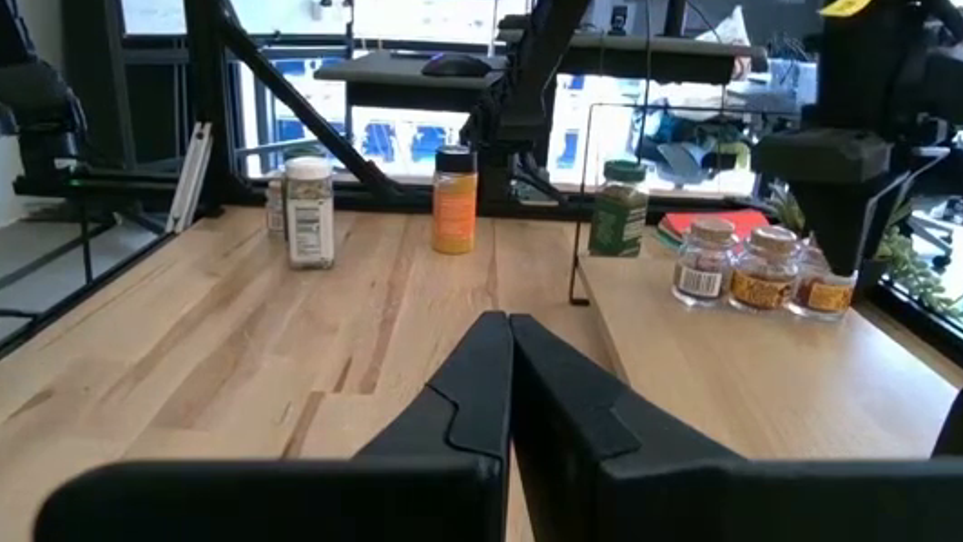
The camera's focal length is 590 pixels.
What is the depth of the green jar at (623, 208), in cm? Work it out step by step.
Real size ≈ 5.2 cm
Opposite edges: (596, 205), (646, 212)
Size in pixels = sqrt((646 - 596)^2 + (212 - 205)^2) = 50 px
Distance from the camera = focal length * real size / size in pixels = 590 * 5.2 / 50 = 61.4 cm
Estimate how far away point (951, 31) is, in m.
0.315
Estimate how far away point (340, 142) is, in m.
0.747
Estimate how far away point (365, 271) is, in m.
0.595
